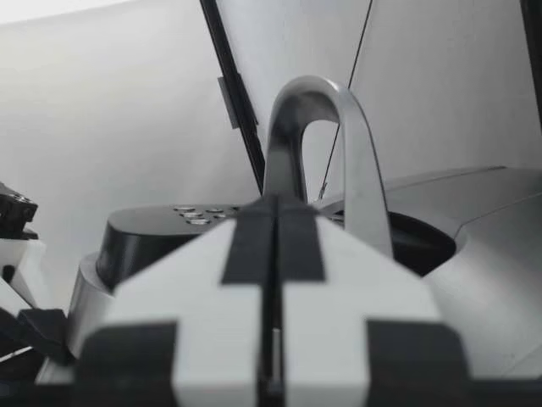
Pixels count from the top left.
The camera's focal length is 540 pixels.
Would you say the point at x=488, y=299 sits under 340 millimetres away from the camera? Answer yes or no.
Yes.
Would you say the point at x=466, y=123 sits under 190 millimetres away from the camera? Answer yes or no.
No.
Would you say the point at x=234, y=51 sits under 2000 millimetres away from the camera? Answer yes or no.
Yes.
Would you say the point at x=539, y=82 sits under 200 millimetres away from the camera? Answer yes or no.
No.
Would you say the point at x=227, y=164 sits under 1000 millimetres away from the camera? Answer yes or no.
Yes.
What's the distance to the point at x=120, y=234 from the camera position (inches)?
9
